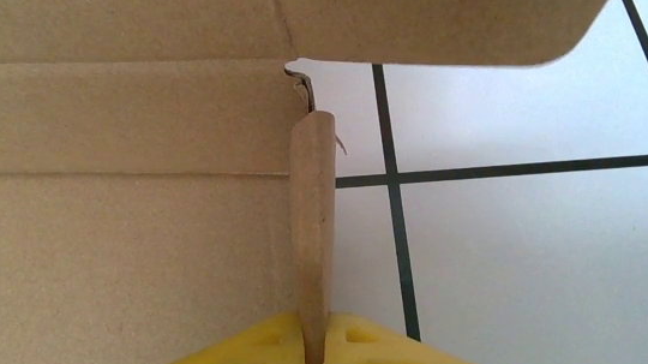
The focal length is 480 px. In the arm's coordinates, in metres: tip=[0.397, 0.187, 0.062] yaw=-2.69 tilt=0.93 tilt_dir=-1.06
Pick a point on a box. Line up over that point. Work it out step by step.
Box: pixel (84, 263)
Spot straight below the gripper: (327, 361)
Offset right in the image ≈ -0.077 m
Offset up in the image ≈ 0.029 m
Image right, in the arm's axes = (cos(yaw), sin(yaw)) = (cos(-2.69), sin(-2.69)) = (-0.900, -0.436)
Image up, in the arm's axes = (-sin(yaw), cos(yaw)) = (0.436, -0.900)
Move = offset right · image right + offset up · image up = -0.077 · (-0.900, -0.436) + 0.029 · (0.436, -0.900) = (0.082, 0.007) m
New position = tip + move = (0.397, 0.187) + (0.082, 0.007) = (0.479, 0.194) m
Distance to move = √(0.082² + 0.007²) = 0.082 m
Lined up before moving (within 0.02 m)? 0.082 ≥ 0.02, so no
